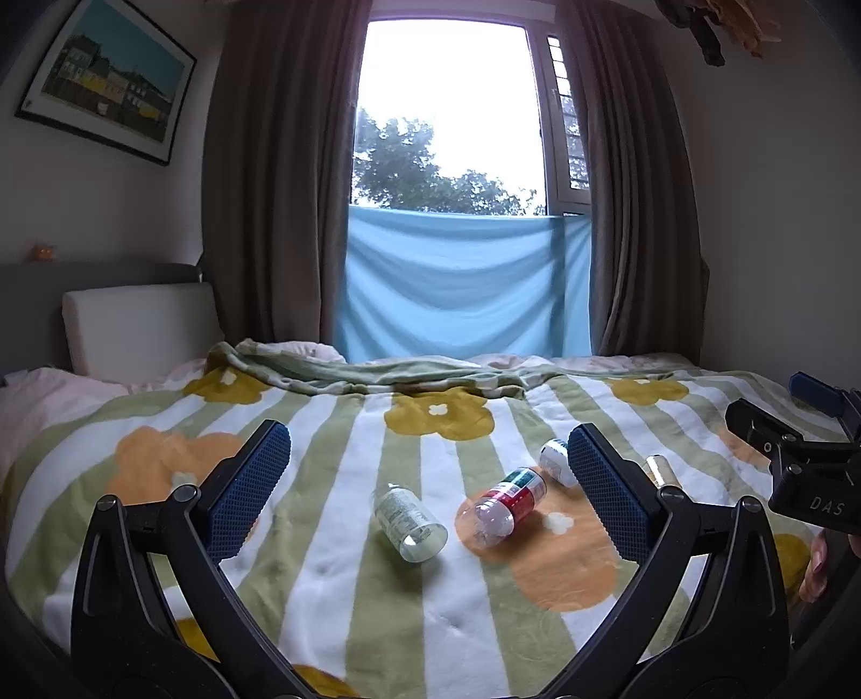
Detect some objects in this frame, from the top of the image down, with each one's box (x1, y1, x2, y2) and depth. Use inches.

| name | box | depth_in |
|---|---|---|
| brown curtain | [202, 0, 371, 343] | 38.7 |
| brown curtain | [559, 0, 707, 362] | 44.8 |
| window | [351, 18, 589, 216] | 49.1 |
| light blue cloth | [335, 206, 591, 362] | 51.1 |
| white pillow | [258, 341, 347, 363] | 36.7 |
| beige cylindrical bottle | [644, 455, 682, 489] | 15.4 |
| bottle with red label | [472, 467, 547, 546] | 13.8 |
| clear plastic bottle | [372, 483, 448, 563] | 12.4 |

